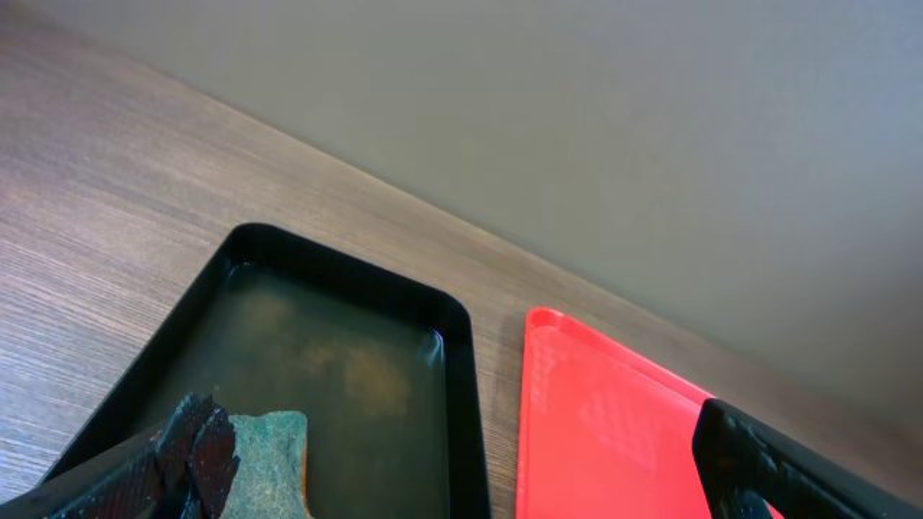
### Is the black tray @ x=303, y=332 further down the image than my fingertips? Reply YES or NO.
NO

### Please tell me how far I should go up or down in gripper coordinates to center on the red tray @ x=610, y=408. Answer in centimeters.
down: 24.1

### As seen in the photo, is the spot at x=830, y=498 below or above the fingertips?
below

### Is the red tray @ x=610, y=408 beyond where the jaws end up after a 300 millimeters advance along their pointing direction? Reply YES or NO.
NO

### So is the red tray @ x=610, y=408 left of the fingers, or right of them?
right

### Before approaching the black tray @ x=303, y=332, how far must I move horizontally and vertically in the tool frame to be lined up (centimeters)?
left: 11.1, then down: 11.6

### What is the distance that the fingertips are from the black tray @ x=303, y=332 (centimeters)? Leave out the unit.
25.6

